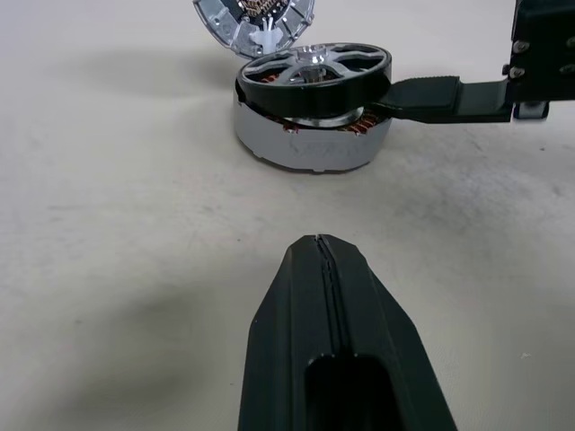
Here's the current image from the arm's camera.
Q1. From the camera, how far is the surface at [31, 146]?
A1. 19.0 centimeters

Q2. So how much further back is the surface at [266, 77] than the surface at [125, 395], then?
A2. 9.6 centimeters

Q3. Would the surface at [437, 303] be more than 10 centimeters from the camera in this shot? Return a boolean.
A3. true

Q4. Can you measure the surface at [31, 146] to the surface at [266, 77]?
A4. 13.4 centimeters

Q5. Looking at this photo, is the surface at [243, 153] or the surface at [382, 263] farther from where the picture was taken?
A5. the surface at [243, 153]

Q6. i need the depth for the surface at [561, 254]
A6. 16.4 centimeters

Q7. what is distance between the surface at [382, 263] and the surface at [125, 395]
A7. 10.8 centimeters

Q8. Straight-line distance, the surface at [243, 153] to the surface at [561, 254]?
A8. 16.7 centimeters

